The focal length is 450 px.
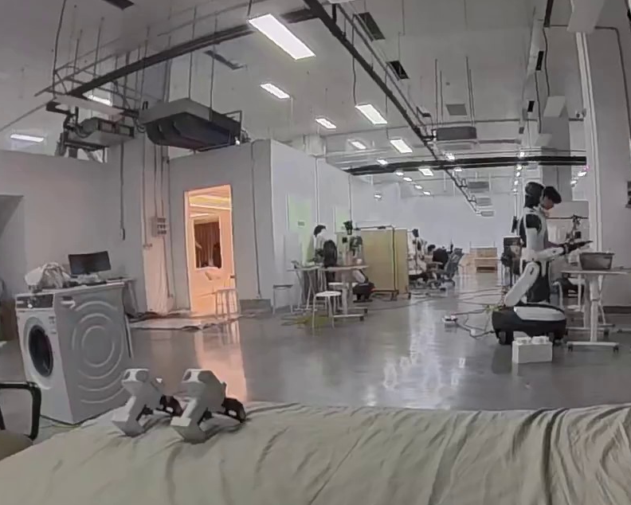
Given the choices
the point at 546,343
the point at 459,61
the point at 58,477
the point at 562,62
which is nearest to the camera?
the point at 58,477

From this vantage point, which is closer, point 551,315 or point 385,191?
point 551,315

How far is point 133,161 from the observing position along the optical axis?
26.180 feet

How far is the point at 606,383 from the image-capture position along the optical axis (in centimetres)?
255.2

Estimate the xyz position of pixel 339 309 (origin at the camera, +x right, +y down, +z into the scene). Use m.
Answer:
(0.345, 0.818, 6.517)

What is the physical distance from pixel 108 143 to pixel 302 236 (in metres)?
3.98

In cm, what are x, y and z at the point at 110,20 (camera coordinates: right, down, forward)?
(-349.6, -389.3, 660.1)

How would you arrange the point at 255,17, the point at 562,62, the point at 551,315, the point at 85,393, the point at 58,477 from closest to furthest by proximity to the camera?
the point at 58,477, the point at 85,393, the point at 551,315, the point at 255,17, the point at 562,62

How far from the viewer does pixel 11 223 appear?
21.389 ft

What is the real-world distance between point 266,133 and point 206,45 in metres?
3.05

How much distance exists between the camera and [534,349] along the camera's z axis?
325.5cm

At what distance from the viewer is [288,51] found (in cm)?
520.8

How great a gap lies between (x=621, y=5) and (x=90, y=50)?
333.38 inches

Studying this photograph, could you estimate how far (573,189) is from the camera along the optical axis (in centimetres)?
660.4

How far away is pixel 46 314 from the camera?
8.227 ft

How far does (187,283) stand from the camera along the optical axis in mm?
8006

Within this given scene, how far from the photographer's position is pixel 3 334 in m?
6.33

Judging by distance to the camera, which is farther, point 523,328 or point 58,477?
point 523,328

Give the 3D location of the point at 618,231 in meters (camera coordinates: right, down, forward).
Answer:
(3.937, -0.409, 5.069)

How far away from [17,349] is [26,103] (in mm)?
4325

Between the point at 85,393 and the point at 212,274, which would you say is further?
the point at 212,274

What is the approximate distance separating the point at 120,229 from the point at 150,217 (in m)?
0.62

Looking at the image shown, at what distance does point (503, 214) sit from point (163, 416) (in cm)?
682.0
